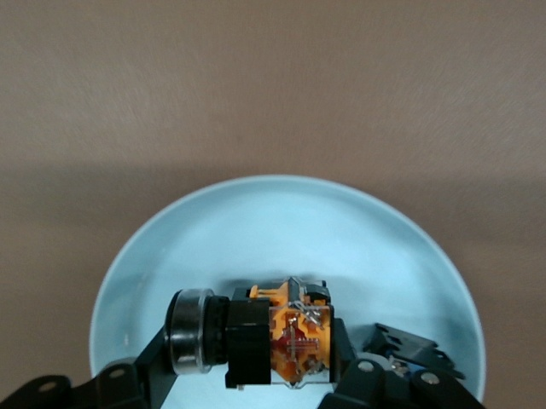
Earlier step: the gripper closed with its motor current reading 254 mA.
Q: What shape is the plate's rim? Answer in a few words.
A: Round, with a curved edge
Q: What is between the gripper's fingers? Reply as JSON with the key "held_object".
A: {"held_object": "a part with a silver and black end and a clear section with orange inside"}
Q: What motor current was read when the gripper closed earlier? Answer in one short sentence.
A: The motor current read 254 mA.
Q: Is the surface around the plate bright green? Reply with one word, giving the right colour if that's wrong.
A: Brown
Q: Need the camera-distance difference: point (78,72) minus the orange switch at (273,336). Give it in inches. No need to be exact.
A: 1
